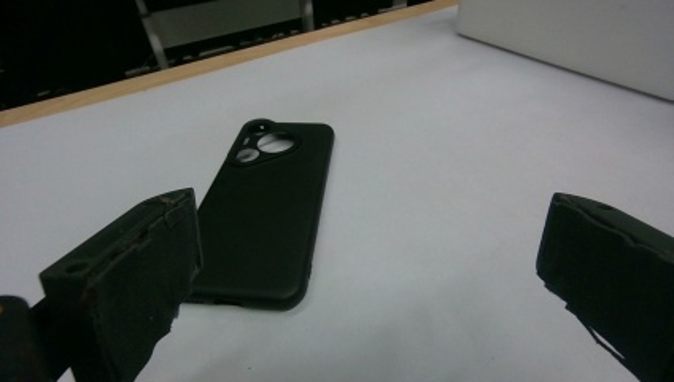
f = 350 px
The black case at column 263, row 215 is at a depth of 0.21 meters.
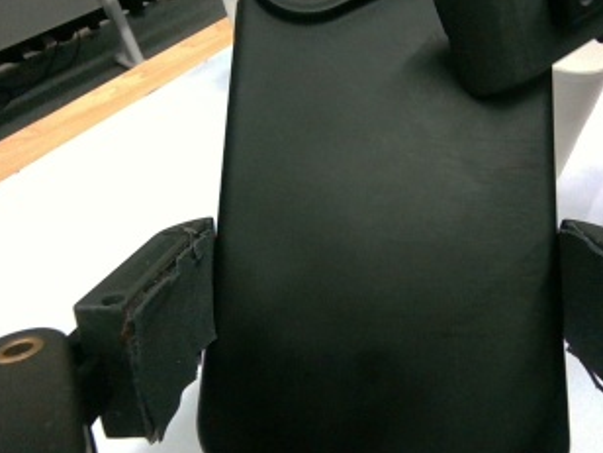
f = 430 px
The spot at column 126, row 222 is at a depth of 0.31 meters.
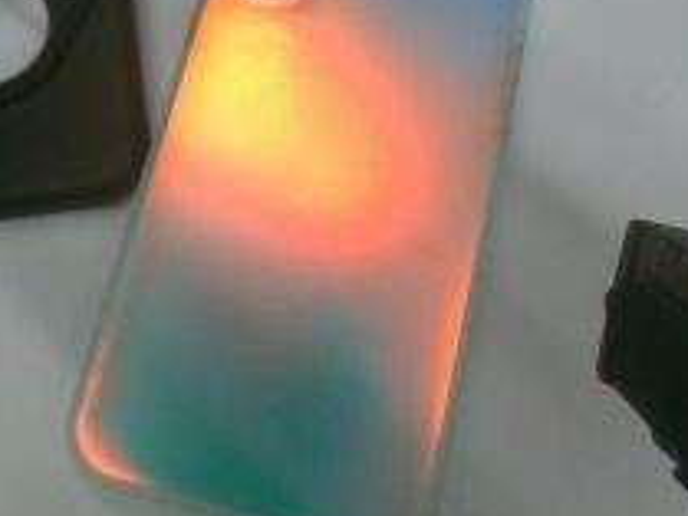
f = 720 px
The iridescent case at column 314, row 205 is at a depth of 0.16 meters.
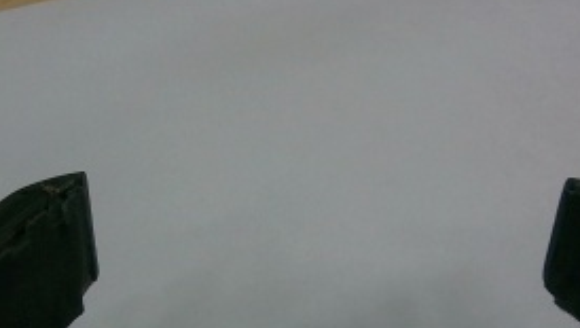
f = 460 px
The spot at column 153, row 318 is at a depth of 0.17 meters.
